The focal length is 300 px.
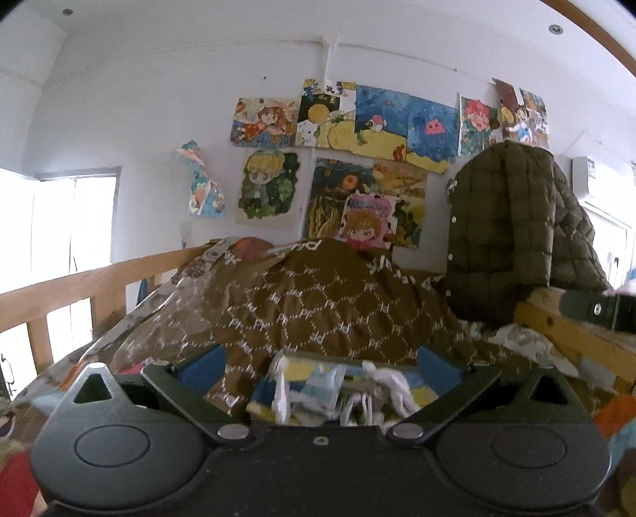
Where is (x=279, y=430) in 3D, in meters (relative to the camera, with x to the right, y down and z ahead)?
(-0.010, 0.035, 0.061)

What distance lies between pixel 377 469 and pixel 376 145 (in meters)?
1.39

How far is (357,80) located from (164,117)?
1.01 m

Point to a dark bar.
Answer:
(595, 311)

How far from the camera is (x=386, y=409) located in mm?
465

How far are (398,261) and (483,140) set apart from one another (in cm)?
78.3

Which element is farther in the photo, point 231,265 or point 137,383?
point 231,265

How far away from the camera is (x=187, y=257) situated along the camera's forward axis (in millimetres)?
990

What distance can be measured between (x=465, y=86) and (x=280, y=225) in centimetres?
121.3

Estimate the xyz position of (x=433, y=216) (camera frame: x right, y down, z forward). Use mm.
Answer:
(522, -275, 1318)

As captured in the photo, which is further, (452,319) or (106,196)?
(106,196)

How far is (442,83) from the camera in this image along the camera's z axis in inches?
47.11

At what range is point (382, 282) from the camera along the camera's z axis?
2.966 feet

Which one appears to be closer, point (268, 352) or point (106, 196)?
point (268, 352)

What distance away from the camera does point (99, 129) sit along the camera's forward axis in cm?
126.1

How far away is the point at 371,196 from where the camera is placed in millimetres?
1307

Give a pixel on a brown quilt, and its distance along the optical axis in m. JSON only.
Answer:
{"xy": [318, 306], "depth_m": 0.796}

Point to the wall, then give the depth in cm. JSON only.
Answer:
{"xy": [179, 99], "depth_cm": 123.7}

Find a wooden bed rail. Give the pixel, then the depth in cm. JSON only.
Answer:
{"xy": [79, 286], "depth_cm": 44.6}

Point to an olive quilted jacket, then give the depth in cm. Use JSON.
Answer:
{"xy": [512, 239], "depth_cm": 85.7}

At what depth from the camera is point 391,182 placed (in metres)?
1.29

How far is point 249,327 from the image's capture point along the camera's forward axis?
0.67 meters
